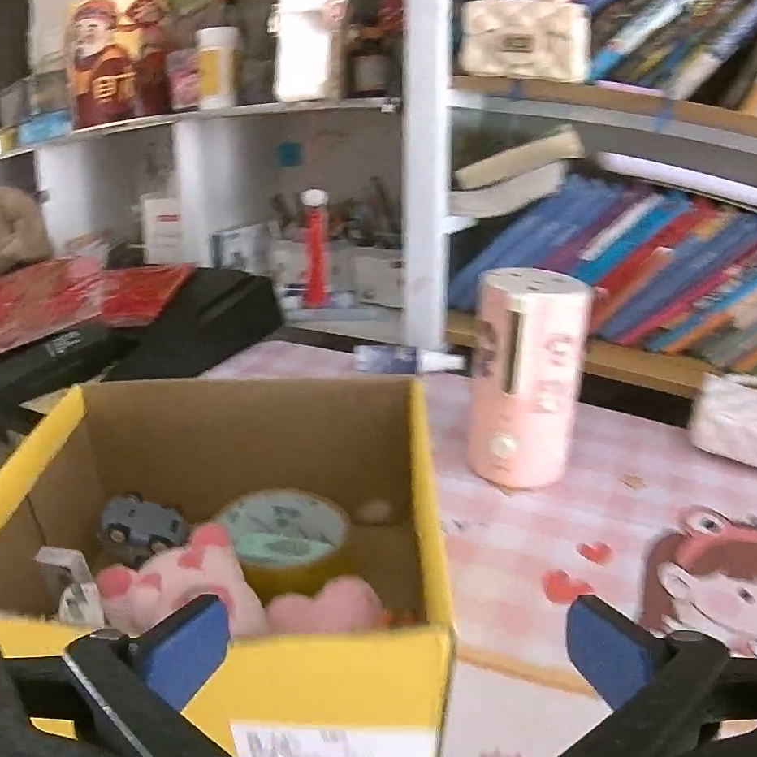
Prompt: Compute the real length of the pink canister. Answer in millimeters. No need to be exact. Format: JSON
Response: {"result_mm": 173}

Prompt: Tell me the distance between the tape roll at (286, 535) and the pink canister at (529, 373). Answer in millimeters. No need to be exact. Format: JSON
Response: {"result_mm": 205}

Prompt: need width of the pink canister
Answer in millimeters. No need to be exact. Format: JSON
Response: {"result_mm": 85}

